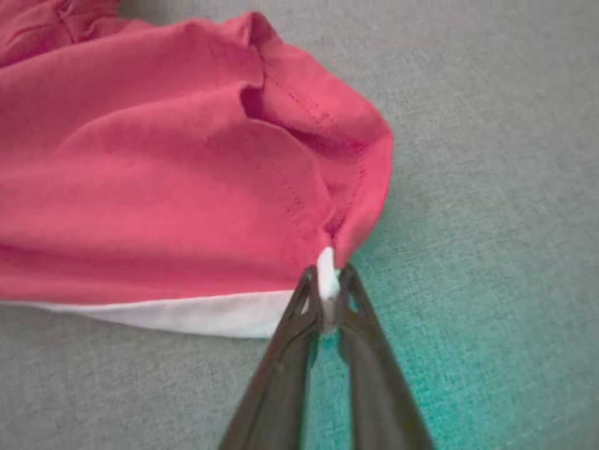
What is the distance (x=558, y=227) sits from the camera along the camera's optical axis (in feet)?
0.348

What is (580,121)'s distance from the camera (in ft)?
0.410

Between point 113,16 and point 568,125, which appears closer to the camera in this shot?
point 568,125

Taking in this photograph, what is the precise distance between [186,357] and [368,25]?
0.555ft

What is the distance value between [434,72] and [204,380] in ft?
0.510

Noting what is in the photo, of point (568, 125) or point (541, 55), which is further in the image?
point (541, 55)

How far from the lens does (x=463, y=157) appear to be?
118mm

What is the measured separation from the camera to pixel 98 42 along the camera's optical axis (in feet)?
0.395

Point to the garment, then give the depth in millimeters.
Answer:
(143, 174), 114 millimeters

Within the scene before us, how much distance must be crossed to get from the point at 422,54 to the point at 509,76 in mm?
41

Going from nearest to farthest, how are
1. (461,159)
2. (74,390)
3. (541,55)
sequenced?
(74,390), (461,159), (541,55)

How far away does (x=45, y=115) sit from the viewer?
0.124 meters

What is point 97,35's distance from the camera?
0.144 meters

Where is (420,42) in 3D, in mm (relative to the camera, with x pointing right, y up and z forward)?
(59, 89, 151)

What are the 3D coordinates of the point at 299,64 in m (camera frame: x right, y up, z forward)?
(0.000, 0.059, 0.118)

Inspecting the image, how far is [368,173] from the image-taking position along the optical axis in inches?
4.36

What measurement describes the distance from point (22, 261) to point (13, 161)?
4.1 cm

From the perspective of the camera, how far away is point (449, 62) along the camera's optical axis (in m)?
0.143
